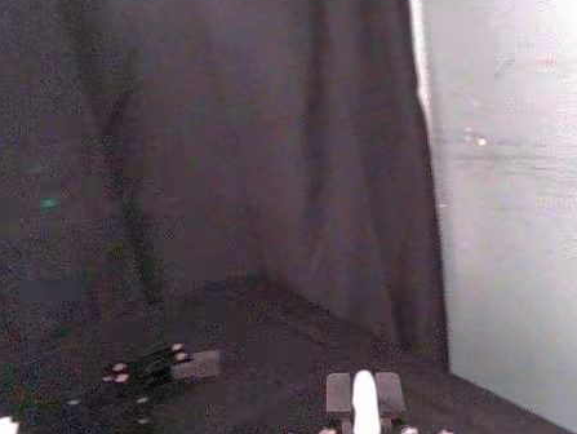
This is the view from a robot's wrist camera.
<question>Need the closer of the spot at [222, 163] and the spot at [84, 394] to the camera.
(a) the spot at [84, 394] (b) the spot at [222, 163]</question>
<answer>a</answer>
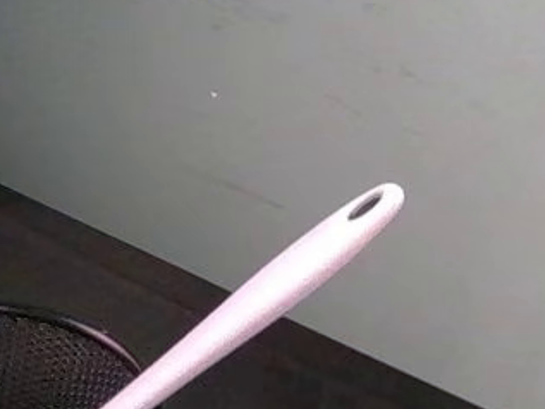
<question>Need the closer of the spot at [243, 365] and the spot at [287, 23] to the camera.
(a) the spot at [243, 365] (b) the spot at [287, 23]</question>
<answer>a</answer>
